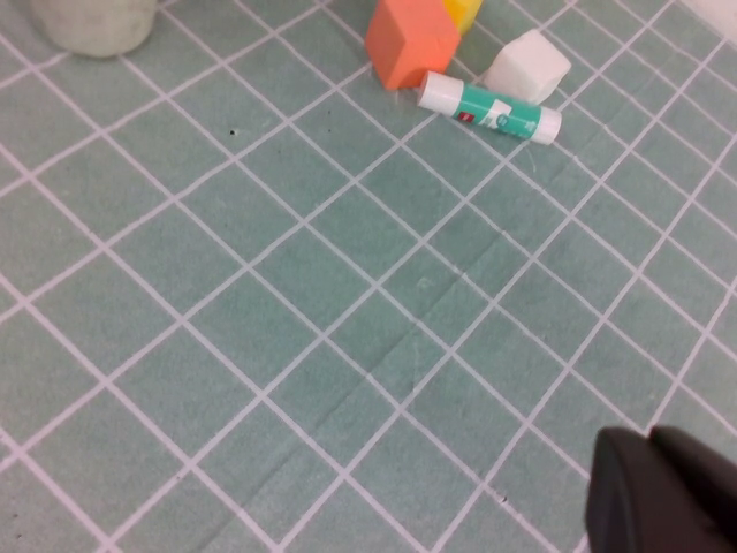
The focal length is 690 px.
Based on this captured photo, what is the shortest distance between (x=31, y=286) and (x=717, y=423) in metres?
0.336

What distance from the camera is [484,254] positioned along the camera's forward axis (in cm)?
36.8

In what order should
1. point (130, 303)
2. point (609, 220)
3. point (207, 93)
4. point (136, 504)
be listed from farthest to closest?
point (609, 220)
point (207, 93)
point (130, 303)
point (136, 504)

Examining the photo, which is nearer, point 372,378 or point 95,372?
point 95,372

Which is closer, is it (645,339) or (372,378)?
(372,378)

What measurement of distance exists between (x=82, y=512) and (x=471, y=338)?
18.7 cm

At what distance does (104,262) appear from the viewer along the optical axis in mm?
307

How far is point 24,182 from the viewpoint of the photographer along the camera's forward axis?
1.029ft

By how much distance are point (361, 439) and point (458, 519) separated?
0.175 feet

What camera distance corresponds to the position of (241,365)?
0.995ft

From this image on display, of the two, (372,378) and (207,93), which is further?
(207,93)

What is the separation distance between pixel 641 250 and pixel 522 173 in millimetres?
81

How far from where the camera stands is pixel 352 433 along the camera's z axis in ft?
0.995

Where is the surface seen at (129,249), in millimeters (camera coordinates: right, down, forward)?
(-103, -16, 313)

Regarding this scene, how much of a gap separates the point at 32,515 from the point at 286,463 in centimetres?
9.5

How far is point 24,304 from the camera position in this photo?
290mm

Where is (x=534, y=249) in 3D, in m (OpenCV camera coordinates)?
(0.095, -0.020, 0.380)

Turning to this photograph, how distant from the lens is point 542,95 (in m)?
0.421

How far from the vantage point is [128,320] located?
11.75 inches

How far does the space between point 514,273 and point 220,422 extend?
0.172 metres

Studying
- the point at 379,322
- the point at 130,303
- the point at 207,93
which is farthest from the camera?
the point at 207,93

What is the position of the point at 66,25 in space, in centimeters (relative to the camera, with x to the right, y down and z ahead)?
(-13.9, -12.4, 33.4)

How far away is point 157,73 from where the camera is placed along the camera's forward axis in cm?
36.2
